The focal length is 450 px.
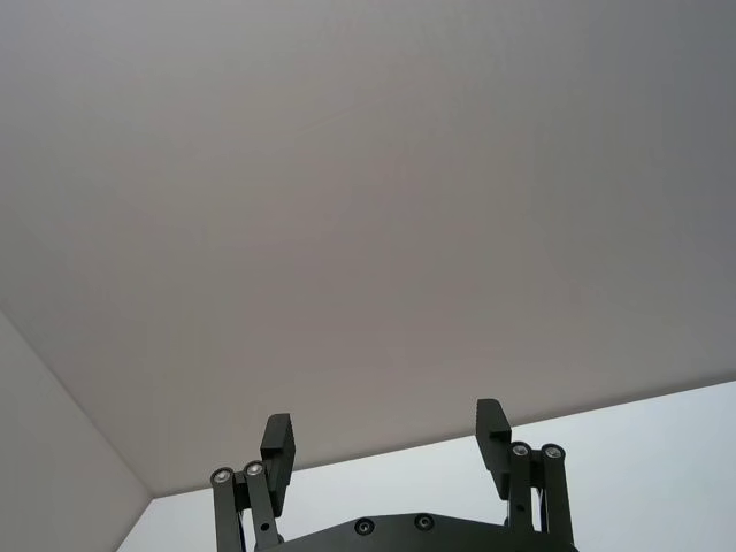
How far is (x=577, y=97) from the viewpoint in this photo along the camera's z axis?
33.0 centimetres

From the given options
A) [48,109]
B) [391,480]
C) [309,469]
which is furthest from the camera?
[309,469]

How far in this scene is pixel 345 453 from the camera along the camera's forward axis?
0.48 metres

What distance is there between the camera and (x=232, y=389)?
1.533 feet

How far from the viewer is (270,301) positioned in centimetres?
42.6

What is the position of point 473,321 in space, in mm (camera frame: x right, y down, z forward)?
(93, 47, 410)

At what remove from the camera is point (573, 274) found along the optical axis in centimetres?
38.1

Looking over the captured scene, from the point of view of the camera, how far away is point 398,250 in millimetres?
393

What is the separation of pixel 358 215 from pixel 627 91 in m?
0.22

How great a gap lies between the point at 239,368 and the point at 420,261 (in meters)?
0.21

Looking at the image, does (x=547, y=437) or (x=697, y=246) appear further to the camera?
(x=547, y=437)

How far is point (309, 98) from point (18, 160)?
0.26m

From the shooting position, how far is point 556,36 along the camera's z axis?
31.8cm

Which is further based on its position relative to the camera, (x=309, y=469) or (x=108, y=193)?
(x=309, y=469)

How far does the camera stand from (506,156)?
0.35 metres

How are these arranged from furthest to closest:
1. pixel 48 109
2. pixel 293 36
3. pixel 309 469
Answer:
pixel 309 469, pixel 48 109, pixel 293 36

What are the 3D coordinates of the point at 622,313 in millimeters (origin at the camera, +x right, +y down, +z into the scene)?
(217, 38, 387)

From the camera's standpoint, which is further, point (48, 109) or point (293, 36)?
point (48, 109)

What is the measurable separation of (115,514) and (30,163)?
361mm

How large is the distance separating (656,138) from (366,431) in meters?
0.37

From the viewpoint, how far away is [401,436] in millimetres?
467

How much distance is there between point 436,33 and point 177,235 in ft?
0.89

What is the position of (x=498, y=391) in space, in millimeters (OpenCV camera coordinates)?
(123, 117, 434)
